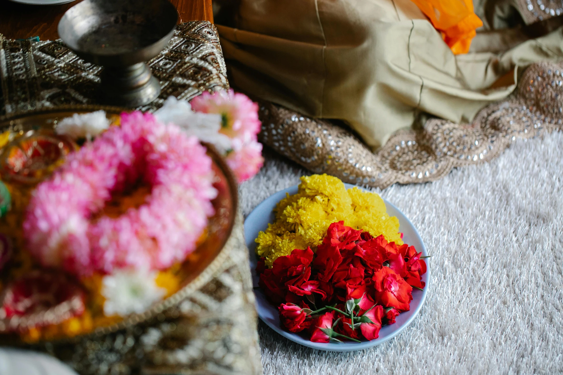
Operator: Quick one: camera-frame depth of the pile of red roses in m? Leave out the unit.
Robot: 0.794
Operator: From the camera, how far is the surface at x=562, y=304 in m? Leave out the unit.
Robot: 0.914
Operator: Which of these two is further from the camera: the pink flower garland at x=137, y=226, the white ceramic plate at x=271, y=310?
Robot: white ceramic plate
